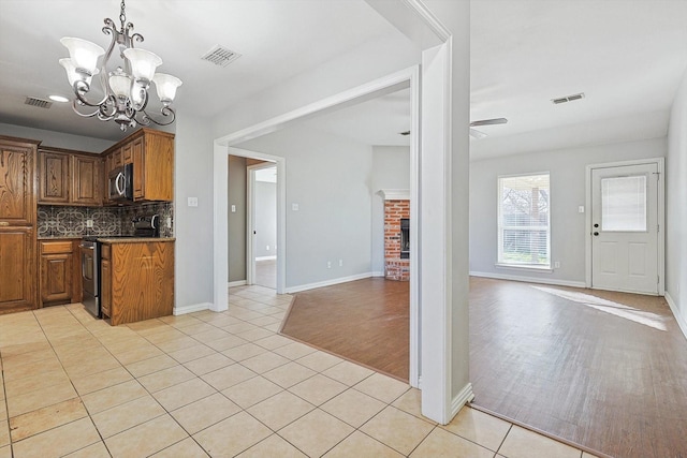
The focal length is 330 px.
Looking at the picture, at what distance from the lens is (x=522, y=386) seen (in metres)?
2.26

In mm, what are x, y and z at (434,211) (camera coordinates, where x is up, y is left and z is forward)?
(96, -507, 1832)

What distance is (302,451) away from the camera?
163 cm

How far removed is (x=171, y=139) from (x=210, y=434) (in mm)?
3526

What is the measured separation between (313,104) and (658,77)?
12.1 feet

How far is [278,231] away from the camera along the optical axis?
17.0 feet

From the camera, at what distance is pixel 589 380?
235 centimetres

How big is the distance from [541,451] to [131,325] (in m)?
3.90

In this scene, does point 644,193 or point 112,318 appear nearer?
point 112,318

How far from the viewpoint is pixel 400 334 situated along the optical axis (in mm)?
3332

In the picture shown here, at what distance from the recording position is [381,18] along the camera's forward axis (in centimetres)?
228

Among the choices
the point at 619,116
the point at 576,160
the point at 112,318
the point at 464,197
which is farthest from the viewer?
the point at 576,160

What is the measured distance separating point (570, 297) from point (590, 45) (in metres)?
3.63

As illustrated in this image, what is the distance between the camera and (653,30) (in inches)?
103

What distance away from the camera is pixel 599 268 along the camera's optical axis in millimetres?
5656

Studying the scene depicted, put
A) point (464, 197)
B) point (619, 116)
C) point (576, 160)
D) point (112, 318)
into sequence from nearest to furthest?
point (464, 197), point (112, 318), point (619, 116), point (576, 160)

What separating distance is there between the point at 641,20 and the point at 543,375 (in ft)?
9.17

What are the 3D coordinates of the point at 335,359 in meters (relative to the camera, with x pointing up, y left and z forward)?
(-1.09, 0.07, 2.73)

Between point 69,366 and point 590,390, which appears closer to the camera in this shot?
point 590,390

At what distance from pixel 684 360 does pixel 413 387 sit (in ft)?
7.66

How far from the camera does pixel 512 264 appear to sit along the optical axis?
6586 millimetres

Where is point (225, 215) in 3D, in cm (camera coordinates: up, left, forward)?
(19, 156, 435)
